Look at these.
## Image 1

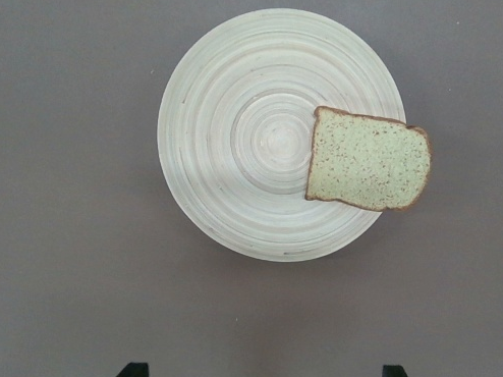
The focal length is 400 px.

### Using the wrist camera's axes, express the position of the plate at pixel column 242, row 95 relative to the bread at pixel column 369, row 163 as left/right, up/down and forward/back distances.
15.2 cm to the left, 8.5 cm up, 1.5 cm forward

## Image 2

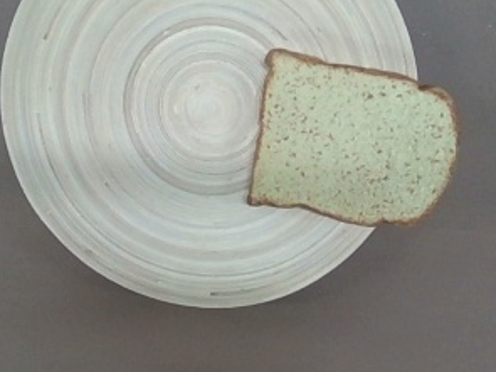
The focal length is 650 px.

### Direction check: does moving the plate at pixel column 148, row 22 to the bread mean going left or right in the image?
right

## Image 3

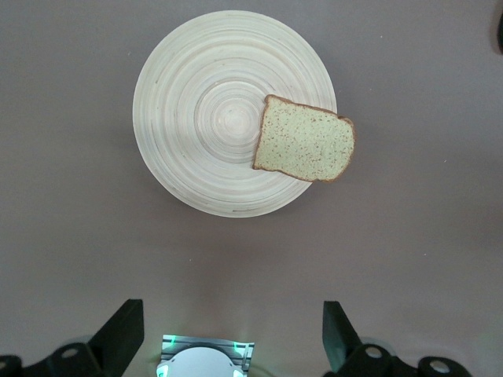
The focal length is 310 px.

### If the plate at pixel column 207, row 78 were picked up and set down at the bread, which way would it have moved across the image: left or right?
right

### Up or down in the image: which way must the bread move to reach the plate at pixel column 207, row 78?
up

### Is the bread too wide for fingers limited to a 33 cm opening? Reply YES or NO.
NO

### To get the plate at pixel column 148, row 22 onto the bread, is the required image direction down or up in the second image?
down

